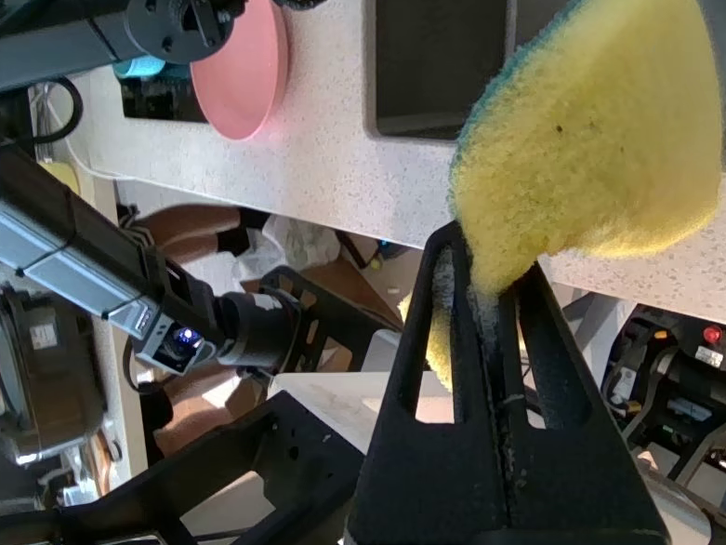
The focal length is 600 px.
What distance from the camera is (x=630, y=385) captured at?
1.140m

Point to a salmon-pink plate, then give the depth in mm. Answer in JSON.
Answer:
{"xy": [245, 62], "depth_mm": 735}

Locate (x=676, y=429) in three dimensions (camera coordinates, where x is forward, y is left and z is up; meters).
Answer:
(1.010, -0.552, -0.276)

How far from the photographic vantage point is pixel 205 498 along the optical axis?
14.63 inches

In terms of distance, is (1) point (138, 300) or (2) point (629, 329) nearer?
(1) point (138, 300)

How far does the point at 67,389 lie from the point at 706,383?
4.331 feet

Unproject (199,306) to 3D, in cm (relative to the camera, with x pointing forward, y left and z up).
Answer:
(65.9, 17.3, -3.6)

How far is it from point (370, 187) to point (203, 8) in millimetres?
276

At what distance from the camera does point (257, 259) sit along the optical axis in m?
2.507

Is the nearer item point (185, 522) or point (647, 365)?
point (185, 522)

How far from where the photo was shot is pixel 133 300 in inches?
23.10

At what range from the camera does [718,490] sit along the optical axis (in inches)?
43.40

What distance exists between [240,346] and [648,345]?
799mm

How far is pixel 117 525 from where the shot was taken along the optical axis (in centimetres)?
34.7

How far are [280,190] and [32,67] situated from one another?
1.206ft

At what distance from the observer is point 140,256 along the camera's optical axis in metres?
0.586

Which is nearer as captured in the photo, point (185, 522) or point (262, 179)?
point (185, 522)

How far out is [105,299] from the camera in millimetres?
571
